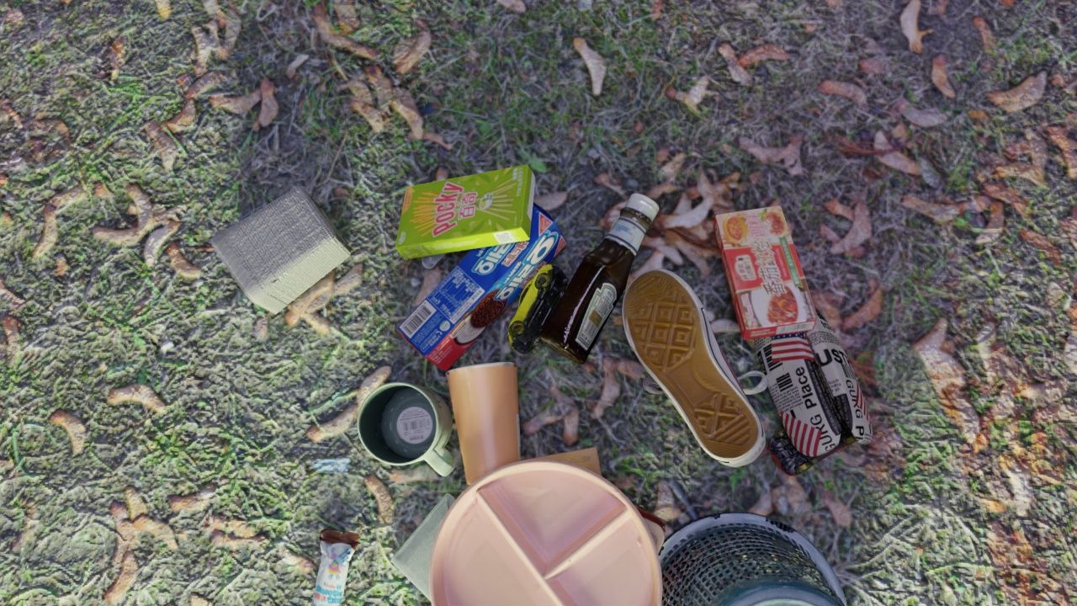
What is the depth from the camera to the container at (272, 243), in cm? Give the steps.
Edges: (236, 280), (326, 217)
Actual size parallel to the image plane ≈ 12.4 cm
Size in the image = √((326 - 236)² + (280 - 217)²) = 110 px
Focal length ≈ 770 px
Depth = focal length · actual size / size in the image = 770 · 12.4 / 110 = 86.8 cm
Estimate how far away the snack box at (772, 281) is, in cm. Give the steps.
Edges: (749, 209), (782, 334)
Actual size parallel to the image plane ≈ 14.0 cm
Size in the image = √((782 - 749)² + (334 - 209)²) = 129 px
Depth = focal length · actual size / size in the image = 770 · 14.0 / 129 = 83.6 cm
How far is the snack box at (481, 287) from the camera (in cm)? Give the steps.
Edges: (549, 214), (419, 352)
Actual size parallel to the image plane ≈ 21.1 cm
Size in the image = √((549 - 419)² + (352 - 214)²) = 190 px
Depth = focal length · actual size / size in the image = 770 · 21.1 / 190 = 85.5 cm
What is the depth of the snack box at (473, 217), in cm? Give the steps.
Edges: (399, 222), (533, 202)
Actual size parallel to the image plane ≈ 15.0 cm
Size in the image = √((533 - 399)² + (222 - 202)²) = 135 px
Depth = focal length · actual size / size in the image = 770 · 15.0 / 135 = 85.6 cm
